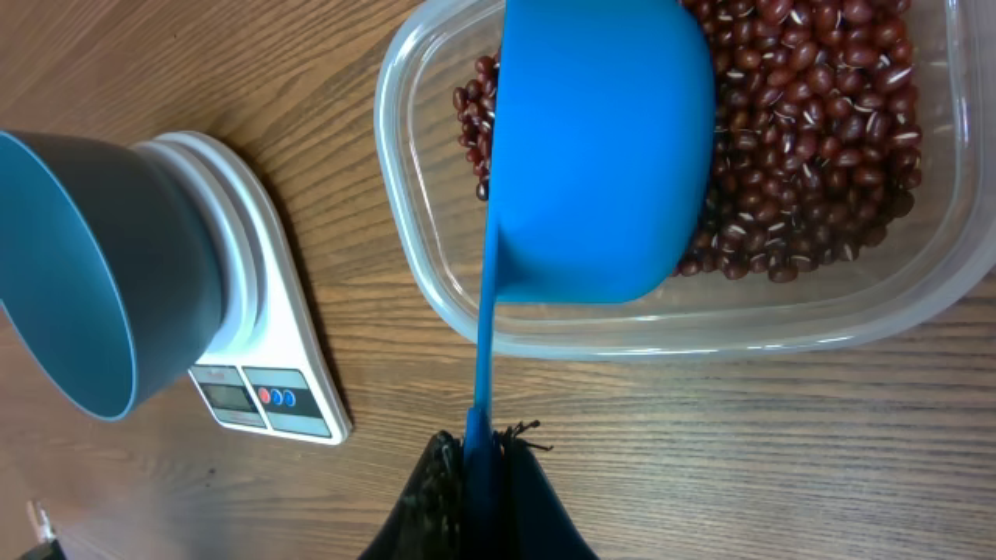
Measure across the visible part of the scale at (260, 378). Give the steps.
Actual size ≈ 21.6 cm
Edges: (177, 133), (283, 435)
Size in the image = √((283 − 177)² + (435 − 133)²) = 320 px
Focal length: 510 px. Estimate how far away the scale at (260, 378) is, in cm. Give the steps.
Distance = focal length × actual size ÷ size in the image = 510 × 21.6 ÷ 320 = 34.4 cm
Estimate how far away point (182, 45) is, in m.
0.318
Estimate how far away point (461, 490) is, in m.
0.073
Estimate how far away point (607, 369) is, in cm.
23.5
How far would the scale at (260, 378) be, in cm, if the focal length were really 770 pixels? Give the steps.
Distance = focal length × actual size ÷ size in the image = 770 × 21.6 ÷ 320 = 52.0 cm
